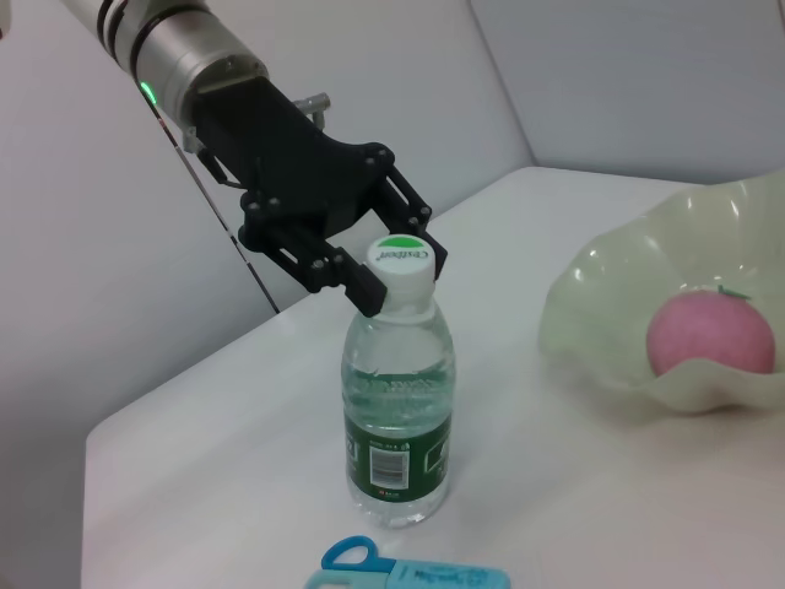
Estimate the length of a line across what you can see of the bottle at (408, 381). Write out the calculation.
Physical size ≈ 5.9 cm
Edges: (342, 381), (454, 381)
Size in pixels = 454 - 342 = 112 px
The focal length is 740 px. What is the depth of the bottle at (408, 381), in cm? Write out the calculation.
Distance = focal length × physical size / size in pixels = 740 × 5.9 / 112 = 39.0 cm
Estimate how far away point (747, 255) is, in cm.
49.2
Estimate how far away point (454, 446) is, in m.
0.485
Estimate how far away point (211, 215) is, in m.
0.837
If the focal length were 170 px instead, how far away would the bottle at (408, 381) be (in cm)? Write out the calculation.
Distance = focal length × physical size / size in pixels = 170 × 5.9 / 112 = 9.0 cm
